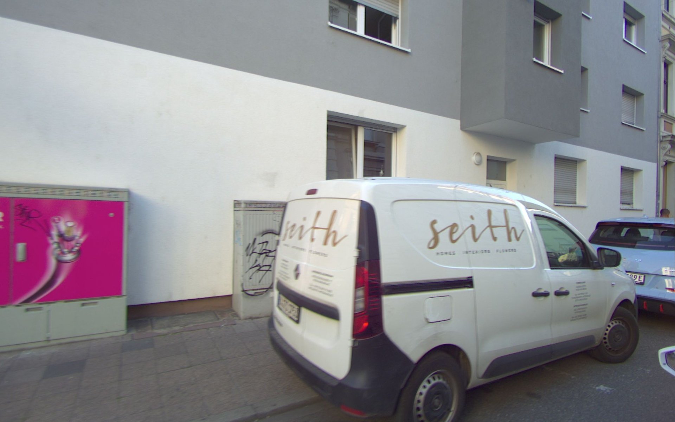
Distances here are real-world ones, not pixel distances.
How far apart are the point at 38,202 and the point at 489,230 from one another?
4413 mm

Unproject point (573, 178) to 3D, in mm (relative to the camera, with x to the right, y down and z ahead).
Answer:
(7186, -1043, 10641)

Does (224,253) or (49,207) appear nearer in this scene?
(49,207)

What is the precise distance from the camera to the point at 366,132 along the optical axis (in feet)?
29.5

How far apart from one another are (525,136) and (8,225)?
31.7 ft

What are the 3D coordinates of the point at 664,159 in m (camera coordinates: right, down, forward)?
(13.54, -2.15, 14.42)

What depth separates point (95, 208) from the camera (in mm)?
3855

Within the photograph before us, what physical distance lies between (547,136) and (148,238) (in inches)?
352

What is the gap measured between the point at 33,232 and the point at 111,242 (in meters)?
0.69

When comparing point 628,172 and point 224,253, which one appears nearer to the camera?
point 224,253

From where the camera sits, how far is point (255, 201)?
485 cm

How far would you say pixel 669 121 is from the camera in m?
14.2

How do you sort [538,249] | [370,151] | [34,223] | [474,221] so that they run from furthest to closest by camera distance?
[370,151] > [34,223] > [538,249] > [474,221]

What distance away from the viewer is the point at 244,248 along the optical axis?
15.5 feet

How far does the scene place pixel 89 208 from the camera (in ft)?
12.6

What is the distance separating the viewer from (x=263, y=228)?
4.86m

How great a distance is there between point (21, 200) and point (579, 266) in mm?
5603

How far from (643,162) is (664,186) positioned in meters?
2.99

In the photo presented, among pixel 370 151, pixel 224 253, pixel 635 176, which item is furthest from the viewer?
pixel 635 176

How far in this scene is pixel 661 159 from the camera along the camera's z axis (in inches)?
574

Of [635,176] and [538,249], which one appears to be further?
[635,176]

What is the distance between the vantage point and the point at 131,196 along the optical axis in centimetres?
444

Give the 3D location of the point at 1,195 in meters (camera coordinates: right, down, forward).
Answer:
(-3.38, -0.18, 3.45)
